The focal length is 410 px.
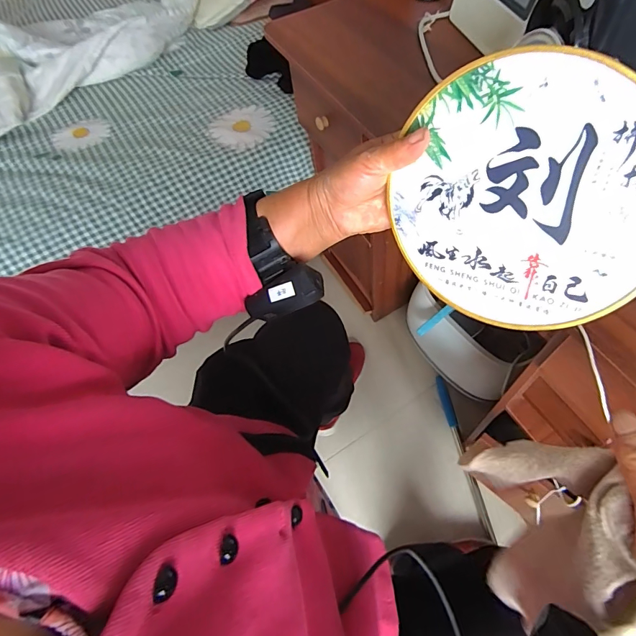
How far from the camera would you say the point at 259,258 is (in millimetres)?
359

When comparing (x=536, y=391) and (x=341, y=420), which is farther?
(x=341, y=420)

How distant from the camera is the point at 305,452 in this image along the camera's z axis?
0.49 m

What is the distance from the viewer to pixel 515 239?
27.8 centimetres

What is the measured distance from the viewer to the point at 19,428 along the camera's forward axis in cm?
21.6

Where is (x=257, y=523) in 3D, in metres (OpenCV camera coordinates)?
(-0.036, 0.126, 0.276)

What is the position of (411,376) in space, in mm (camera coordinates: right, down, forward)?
(252, 149, 1082)

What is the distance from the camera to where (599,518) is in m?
0.24

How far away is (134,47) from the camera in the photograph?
1046 millimetres

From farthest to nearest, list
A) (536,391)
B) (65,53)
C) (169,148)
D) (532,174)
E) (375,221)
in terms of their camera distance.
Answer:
(65,53)
(169,148)
(536,391)
(375,221)
(532,174)

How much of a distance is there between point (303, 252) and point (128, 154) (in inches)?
30.43

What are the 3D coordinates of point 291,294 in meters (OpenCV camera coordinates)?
(-0.022, -0.023, 0.358)

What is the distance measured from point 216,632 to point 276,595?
50 mm

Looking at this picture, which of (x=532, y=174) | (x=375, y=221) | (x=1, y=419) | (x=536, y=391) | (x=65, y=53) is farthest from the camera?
(x=65, y=53)

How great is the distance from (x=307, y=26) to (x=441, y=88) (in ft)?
1.76

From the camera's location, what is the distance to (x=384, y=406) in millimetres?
1062

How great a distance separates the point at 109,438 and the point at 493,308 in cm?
27.4

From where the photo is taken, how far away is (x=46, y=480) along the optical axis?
0.21 m

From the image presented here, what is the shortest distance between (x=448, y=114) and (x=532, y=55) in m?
0.06

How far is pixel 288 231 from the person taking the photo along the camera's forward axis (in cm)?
35.8

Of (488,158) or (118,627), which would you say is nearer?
(118,627)

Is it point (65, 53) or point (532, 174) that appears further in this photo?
point (65, 53)

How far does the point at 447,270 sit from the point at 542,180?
99 mm
